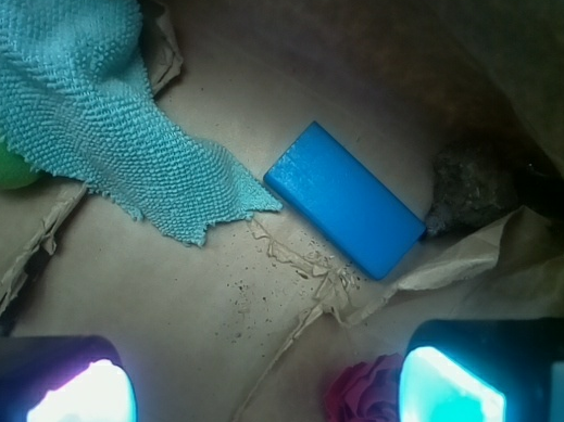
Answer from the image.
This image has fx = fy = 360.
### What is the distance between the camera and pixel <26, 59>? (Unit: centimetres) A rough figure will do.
Seen from the camera, pixel <26, 59> lies at a depth of 9 centimetres.

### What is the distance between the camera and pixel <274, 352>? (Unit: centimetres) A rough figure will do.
Seen from the camera, pixel <274, 352> lies at a depth of 16 centimetres.

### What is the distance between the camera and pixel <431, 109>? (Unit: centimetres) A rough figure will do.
Seen from the camera, pixel <431, 109> lies at a depth of 16 centimetres.

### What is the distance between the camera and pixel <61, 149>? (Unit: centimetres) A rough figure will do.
Seen from the camera, pixel <61, 149> lies at a depth of 12 centimetres.

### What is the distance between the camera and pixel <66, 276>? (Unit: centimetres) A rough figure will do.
Seen from the camera, pixel <66, 276> lies at a depth of 14 centimetres.

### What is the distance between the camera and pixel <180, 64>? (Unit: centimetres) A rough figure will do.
Seen from the camera, pixel <180, 64> lies at a depth of 15 centimetres.

